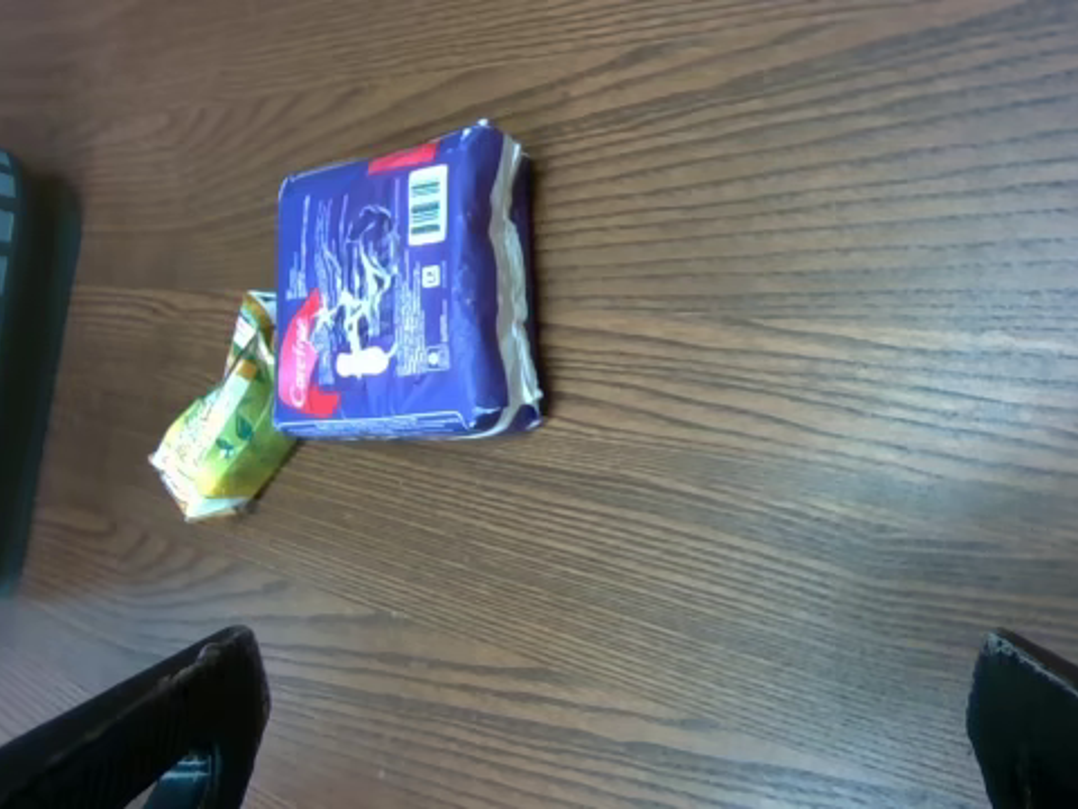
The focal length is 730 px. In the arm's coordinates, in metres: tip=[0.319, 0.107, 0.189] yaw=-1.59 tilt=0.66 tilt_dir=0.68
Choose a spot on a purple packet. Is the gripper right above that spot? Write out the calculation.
Purple packet: pixel (403, 284)
Spot straight below the gripper: (852, 524)
Offset right in the image ≈ -0.172 m
Offset up in the image ≈ 0.096 m
Image right, in the arm's axes = (cos(yaw), sin(yaw)) = (cos(-1.59), sin(-1.59)) = (-0.019, -1.000)
Image up, in the arm's axes = (-sin(yaw), cos(yaw)) = (1.000, -0.019)
Move = offset right × image right + offset up × image up = -0.172 × (-0.019, -1.000) + 0.096 × (1.000, -0.019) = (0.099, 0.170) m
Goal = tip + move = (0.319, 0.107) + (0.099, 0.170) = (0.418, 0.277) m
Length of the move = √(0.099² + 0.170²) = 0.197 m
Lined up (within 0.02 m)? 0.197 ≥ 0.02, so no
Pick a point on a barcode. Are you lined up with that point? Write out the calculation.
Barcode: pixel (427, 178)
Spot straight below the gripper: (852, 524)
Offset right in the image ≈ -0.161 m
Offset up in the image ≈ 0.139 m
Image right, in the arm's axes = (cos(yaw), sin(yaw)) = (cos(-1.59), sin(-1.59)) = (-0.019, -1.000)
Image up, in the arm's axes = (-sin(yaw), cos(yaw)) = (1.000, -0.019)
Move = offset right × image right + offset up × image up = -0.161 × (-0.019, -1.000) + 0.139 × (1.000, -0.019) = (0.142, 0.158) m
Goal = tip + move = (0.319, 0.107) + (0.142, 0.158) = (0.461, 0.265) m
Length of the move = √(0.142² + 0.158²) = 0.212 m
Lined up (within 0.02 m)? 0.212 ≥ 0.02, so no
